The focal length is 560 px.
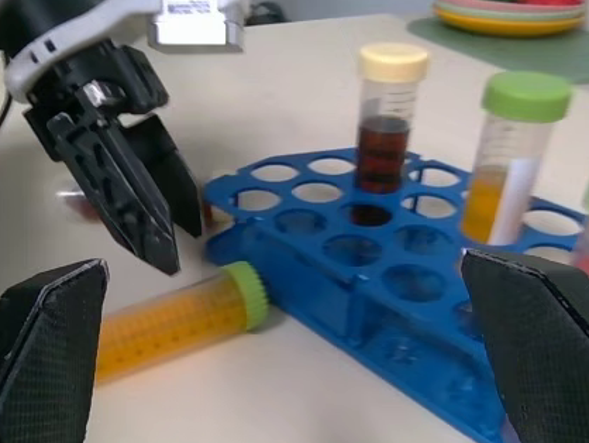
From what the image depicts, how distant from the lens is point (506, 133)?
0.785 feet

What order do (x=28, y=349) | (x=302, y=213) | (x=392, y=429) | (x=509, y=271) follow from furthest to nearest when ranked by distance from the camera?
1. (x=302, y=213)
2. (x=392, y=429)
3. (x=509, y=271)
4. (x=28, y=349)

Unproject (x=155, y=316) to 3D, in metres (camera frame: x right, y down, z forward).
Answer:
(-0.063, 0.043, 0.246)

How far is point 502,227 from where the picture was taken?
0.261m

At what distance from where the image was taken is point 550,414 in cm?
7.8

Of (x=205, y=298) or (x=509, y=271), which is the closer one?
(x=509, y=271)

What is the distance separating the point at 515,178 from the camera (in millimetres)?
249

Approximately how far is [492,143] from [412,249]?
0.203 feet

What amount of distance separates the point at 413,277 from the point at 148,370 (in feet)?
0.421

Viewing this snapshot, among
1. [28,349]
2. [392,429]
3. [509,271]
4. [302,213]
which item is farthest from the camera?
[302,213]

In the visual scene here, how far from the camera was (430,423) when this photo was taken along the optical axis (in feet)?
0.767

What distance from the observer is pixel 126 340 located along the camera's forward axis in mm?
235

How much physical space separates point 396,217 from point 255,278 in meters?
0.078

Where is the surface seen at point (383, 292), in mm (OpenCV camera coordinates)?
(37, 30, 236)

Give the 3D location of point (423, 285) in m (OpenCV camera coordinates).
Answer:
(0.057, 0.029, 0.250)

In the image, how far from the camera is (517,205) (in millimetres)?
257

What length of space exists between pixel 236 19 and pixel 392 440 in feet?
0.597

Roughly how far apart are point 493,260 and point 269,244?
182 millimetres

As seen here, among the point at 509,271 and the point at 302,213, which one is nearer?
the point at 509,271

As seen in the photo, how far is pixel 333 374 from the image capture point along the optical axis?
25.6 centimetres

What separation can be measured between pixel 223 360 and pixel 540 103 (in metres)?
0.174

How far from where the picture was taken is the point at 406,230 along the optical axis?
280mm

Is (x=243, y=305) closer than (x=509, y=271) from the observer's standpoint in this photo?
No
